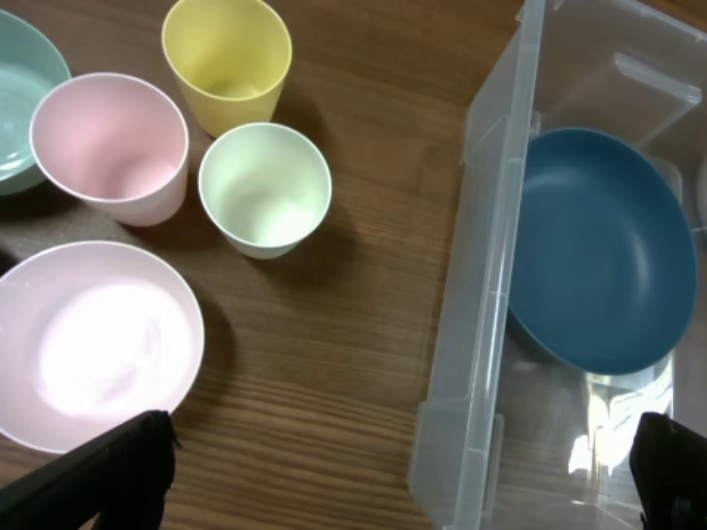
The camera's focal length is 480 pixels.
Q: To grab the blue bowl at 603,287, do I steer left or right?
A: Right, as far as I can tell.
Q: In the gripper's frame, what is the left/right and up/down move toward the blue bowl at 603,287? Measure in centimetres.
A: Shift 16.6 centimetres to the right and 12.2 centimetres down.
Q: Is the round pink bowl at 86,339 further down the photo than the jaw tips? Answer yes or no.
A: No.
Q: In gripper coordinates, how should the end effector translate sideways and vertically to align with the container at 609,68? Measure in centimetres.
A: The sideways and vertical offset from the gripper's axis to the container at 609,68 is 15.9 centimetres to the right and 4.7 centimetres up.
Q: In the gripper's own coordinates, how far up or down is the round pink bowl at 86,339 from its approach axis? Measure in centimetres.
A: Shift 10.4 centimetres down.
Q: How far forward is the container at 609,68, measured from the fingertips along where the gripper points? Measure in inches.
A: Around 13.2 inches forward.
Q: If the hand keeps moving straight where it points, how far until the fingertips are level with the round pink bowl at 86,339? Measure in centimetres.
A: About 18.2 centimetres.
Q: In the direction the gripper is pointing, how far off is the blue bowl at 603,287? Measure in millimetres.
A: 284 millimetres along the approach axis.
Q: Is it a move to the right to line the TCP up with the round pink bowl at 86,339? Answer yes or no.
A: no
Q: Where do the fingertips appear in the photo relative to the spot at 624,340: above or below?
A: In the photo, the fingertips are below the spot at 624,340.
